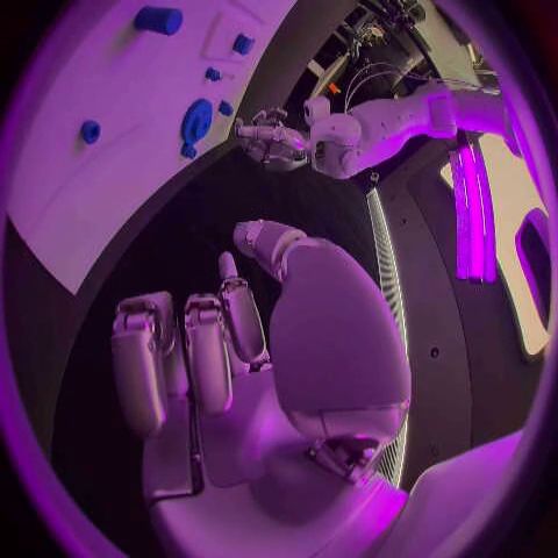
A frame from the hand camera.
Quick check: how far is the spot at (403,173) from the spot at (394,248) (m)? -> 1.202 meters
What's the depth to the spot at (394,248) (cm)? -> 153.0 centimeters
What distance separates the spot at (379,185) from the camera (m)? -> 2.192 meters
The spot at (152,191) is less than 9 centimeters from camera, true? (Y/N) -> N
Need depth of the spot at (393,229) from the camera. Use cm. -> 163.9 centimeters
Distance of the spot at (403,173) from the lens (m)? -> 1.743 meters
